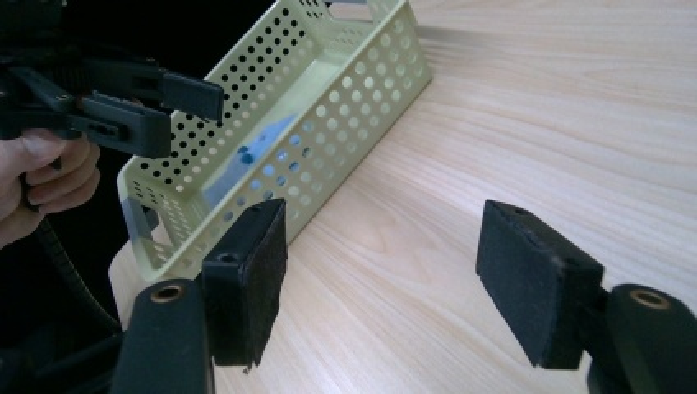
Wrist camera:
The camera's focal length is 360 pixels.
Between the surface at (571, 293) and the surface at (193, 109), the nearer to the camera turns out to be the surface at (571, 293).
The surface at (71, 53) appears at a camera distance of 21.7 cm.
From where the picture was taken, the surface at (350, 210) is about 30.0 cm away.
